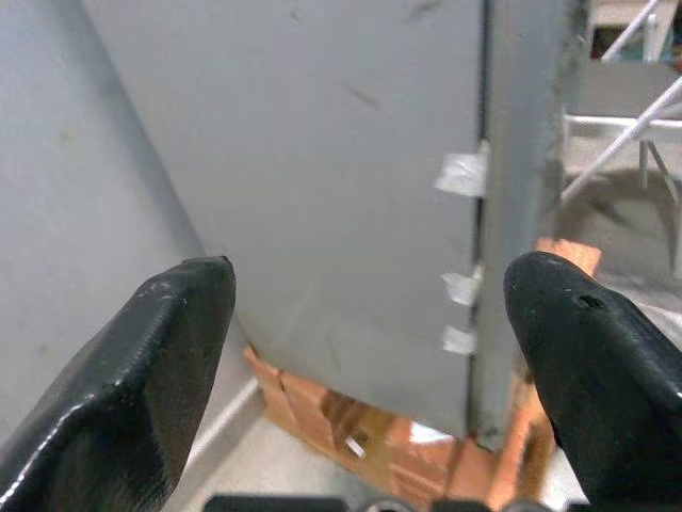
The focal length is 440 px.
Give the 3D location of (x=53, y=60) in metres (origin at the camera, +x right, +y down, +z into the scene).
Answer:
(-0.314, -0.215, 0.468)

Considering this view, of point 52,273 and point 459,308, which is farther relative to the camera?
point 52,273

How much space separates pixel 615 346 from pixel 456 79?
10.18 inches

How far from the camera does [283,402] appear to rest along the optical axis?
2.805ft

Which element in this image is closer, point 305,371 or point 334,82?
point 334,82

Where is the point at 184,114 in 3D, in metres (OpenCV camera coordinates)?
(-0.174, -0.157, 0.475)

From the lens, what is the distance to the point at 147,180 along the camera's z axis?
591mm

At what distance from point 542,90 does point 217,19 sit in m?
0.269

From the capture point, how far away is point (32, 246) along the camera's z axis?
521mm

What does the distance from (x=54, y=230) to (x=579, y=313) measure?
1.973 ft

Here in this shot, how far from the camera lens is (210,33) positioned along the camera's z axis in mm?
382

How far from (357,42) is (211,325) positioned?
28.2cm

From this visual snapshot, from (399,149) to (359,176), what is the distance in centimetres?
5.5

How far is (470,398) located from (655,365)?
51.9 centimetres

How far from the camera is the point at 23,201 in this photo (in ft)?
1.647

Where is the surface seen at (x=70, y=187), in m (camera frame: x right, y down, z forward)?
(-0.330, -0.086, 0.523)

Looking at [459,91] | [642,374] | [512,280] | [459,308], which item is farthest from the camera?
[459,308]

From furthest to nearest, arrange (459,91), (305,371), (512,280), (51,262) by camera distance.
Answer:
(305,371) → (51,262) → (459,91) → (512,280)

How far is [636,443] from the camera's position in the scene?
0.205 ft

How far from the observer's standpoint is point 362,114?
1.141ft

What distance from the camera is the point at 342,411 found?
2.624 ft

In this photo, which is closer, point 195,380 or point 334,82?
point 195,380

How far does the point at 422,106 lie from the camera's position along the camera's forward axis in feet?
1.026
